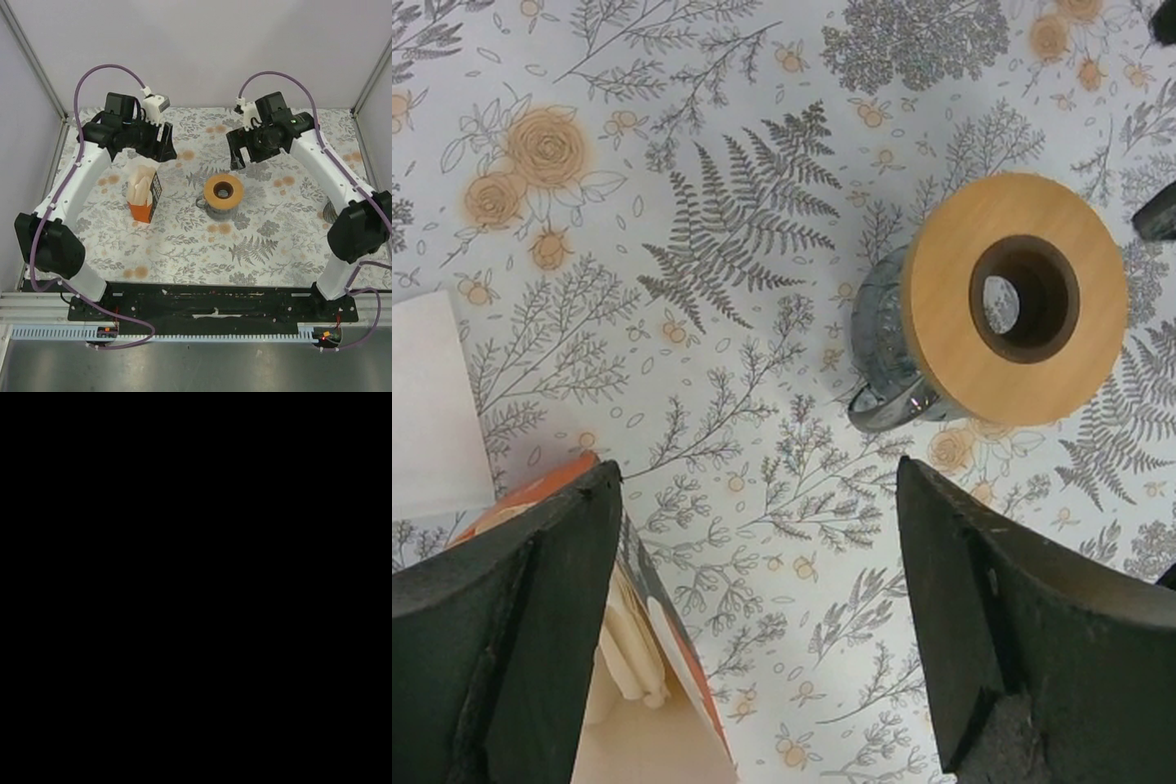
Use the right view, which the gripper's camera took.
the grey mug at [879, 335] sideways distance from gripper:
0.065 m to the right
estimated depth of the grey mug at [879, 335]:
0.352 m
